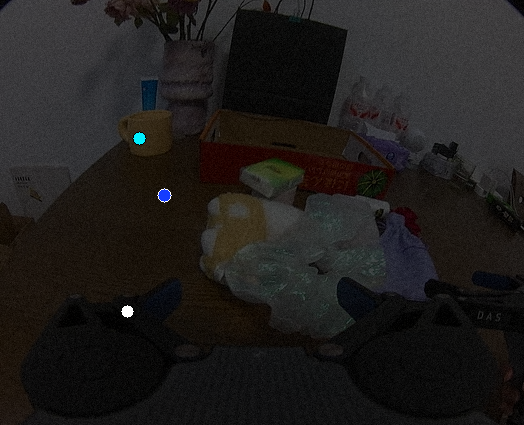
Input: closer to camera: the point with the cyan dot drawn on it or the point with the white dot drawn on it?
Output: The point with the white dot drawn on it.
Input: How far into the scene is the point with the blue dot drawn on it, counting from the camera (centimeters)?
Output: 33.9 centimeters.
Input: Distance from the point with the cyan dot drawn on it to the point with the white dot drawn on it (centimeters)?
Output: 43.4 centimeters.
